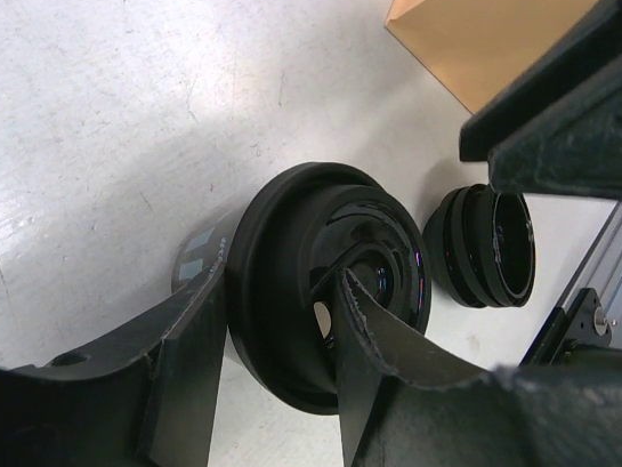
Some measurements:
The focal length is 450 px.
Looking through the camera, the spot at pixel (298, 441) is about 10.1 inches away.
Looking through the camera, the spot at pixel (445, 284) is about 12.5 inches away.
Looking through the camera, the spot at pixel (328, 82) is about 11.4 inches away.
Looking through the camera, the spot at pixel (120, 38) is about 8.4 inches away.
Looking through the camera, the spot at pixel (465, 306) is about 12.7 inches away.
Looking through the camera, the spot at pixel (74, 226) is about 7.7 inches away.
